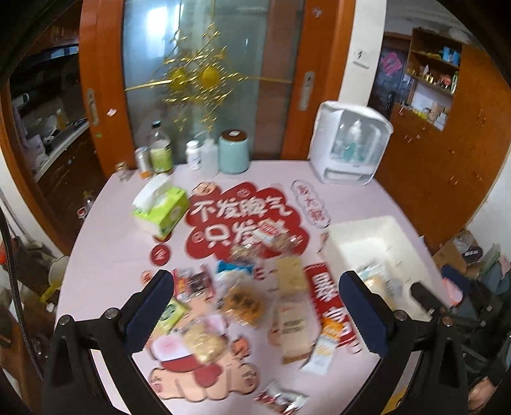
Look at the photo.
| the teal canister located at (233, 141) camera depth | 59.3 cm. |
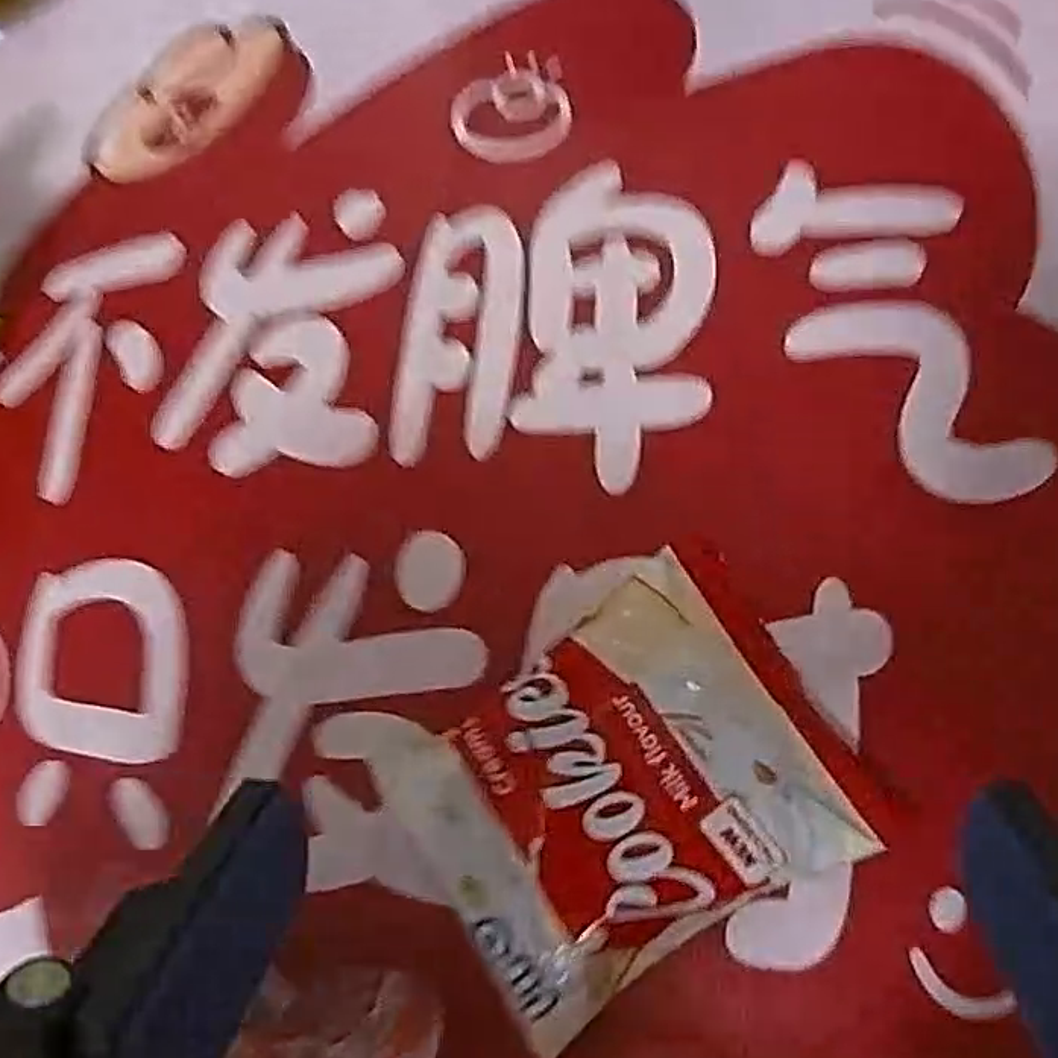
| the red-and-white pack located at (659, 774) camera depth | 15.5 cm. |
